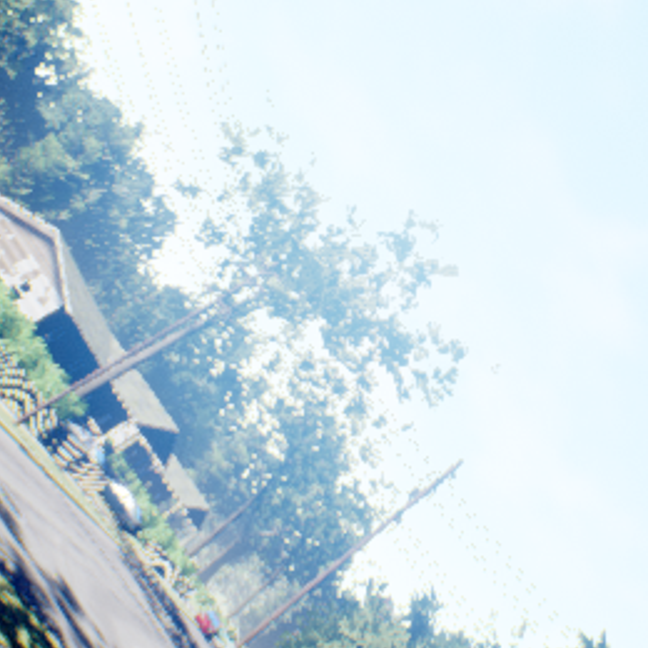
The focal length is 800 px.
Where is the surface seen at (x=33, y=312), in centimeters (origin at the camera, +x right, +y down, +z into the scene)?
(-1807, -123, 5436)

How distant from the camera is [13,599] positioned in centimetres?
1525

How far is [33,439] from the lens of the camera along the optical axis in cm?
3597

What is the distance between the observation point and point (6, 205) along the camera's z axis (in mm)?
58245

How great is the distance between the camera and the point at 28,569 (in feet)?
61.1

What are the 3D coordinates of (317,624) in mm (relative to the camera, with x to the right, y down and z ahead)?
(79, 10533, 30406)

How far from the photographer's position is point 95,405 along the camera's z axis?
6711 cm

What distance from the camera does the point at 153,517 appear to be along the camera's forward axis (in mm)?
72996

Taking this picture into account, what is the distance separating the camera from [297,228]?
50.0 metres

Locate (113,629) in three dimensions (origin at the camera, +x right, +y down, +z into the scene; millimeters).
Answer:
(-5715, 8444, 24917)

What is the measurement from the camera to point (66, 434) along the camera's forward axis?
133ft

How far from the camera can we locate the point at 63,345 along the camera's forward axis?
58051 mm
